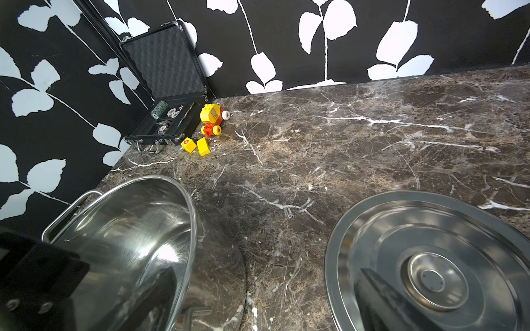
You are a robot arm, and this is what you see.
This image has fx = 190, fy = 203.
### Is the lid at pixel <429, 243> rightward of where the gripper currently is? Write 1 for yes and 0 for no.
1

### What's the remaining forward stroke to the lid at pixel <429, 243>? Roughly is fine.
about 0.13 m

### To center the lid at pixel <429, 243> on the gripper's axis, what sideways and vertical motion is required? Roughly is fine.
right by 0.23 m, down by 0.11 m

